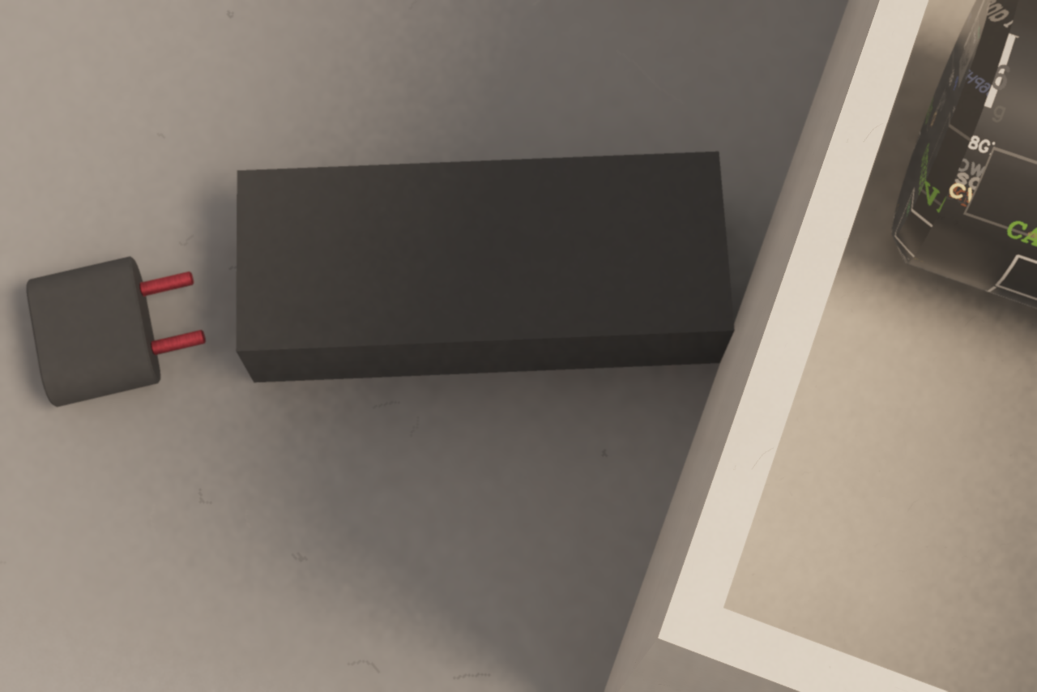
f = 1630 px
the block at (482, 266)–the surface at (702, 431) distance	8.8 cm
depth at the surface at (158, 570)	47.5 cm
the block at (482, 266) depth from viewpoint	46.7 cm
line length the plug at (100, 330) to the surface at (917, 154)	24.8 cm
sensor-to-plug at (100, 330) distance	47.7 cm
